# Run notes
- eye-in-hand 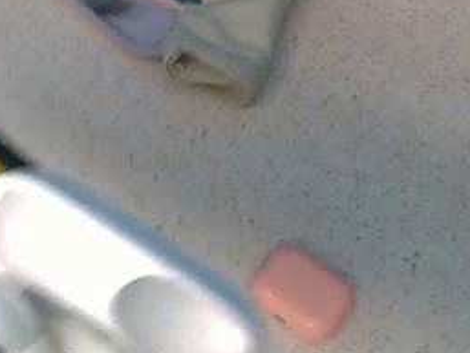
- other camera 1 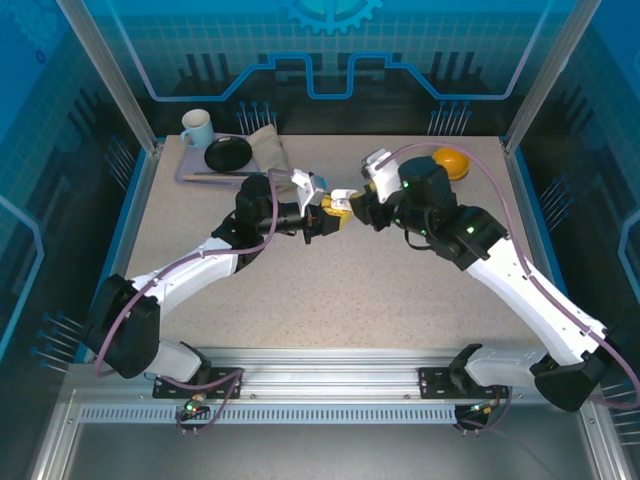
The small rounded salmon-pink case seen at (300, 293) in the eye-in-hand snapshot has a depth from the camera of forty-four centimetres.
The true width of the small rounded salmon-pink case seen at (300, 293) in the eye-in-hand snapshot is six centimetres.
